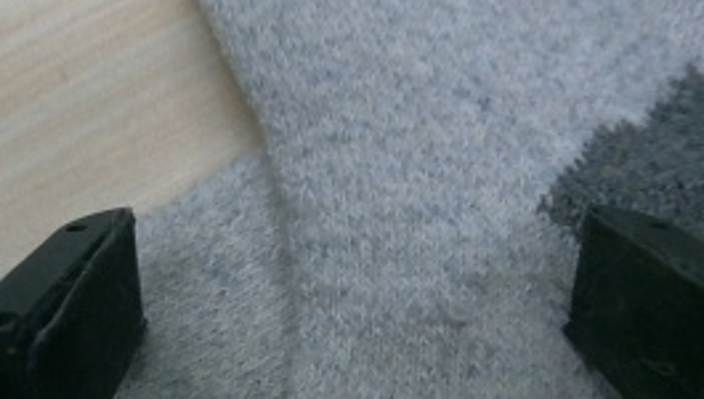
### What distance is the spot at column 641, row 142 from the camera at?
A. 24.4 cm
B. 11.6 cm
B.

### i need the depth for the socks @ column 413, row 208
A. 5.6 cm
B. 19.1 cm
C. 3.0 cm
D. 10.3 cm
D.

### Tell me the distance from the viewpoint to the spot at column 269, row 62.
A. 11.1 cm
B. 7.6 cm
A.

### I'm wondering how far the socks @ column 413, row 208 is from the spot at column 641, row 142.
A. 3.3 cm
B. 7.3 cm
C. 2.2 cm
D. 4.9 cm
D.

